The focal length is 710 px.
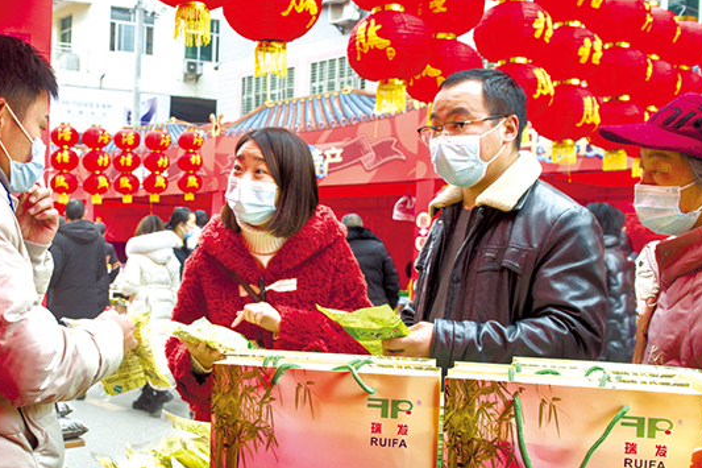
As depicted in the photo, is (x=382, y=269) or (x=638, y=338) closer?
(x=638, y=338)

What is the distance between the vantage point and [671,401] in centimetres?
90

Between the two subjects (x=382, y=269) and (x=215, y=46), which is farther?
(x=215, y=46)

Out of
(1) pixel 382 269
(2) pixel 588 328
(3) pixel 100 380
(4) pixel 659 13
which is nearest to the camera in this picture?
(3) pixel 100 380

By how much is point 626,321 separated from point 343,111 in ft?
30.8

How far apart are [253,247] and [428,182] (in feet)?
29.7

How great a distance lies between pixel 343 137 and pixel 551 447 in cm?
1221

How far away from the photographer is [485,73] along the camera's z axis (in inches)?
82.6

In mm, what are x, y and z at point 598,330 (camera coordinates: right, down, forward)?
(585, 230, 1736)

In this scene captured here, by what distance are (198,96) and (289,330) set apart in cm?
2643

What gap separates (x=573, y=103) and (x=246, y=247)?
14.2ft

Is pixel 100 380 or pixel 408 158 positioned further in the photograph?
pixel 408 158

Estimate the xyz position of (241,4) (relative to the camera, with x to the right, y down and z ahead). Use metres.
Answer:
(-0.56, -1.17, 3.69)

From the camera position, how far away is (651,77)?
649cm

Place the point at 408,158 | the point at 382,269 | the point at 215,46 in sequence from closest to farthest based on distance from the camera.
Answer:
the point at 382,269 < the point at 408,158 < the point at 215,46

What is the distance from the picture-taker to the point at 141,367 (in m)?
1.49

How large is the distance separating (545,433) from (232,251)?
1354mm

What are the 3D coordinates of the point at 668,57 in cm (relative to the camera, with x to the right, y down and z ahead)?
(282, -157, 671)

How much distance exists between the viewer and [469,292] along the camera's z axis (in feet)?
6.28

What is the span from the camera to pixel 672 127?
72.2 inches

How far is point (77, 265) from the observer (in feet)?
19.2

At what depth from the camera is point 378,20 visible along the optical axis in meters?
4.38

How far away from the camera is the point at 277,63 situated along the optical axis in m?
3.87
